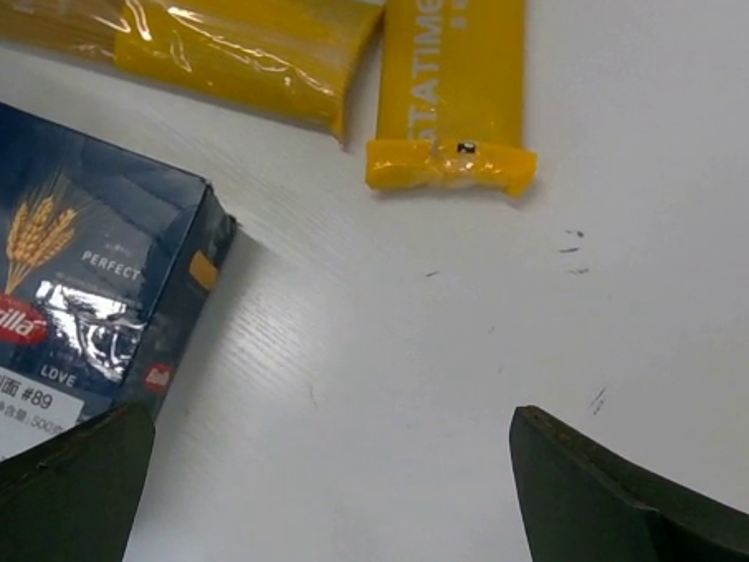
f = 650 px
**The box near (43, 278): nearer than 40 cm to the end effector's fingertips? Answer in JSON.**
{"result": true}

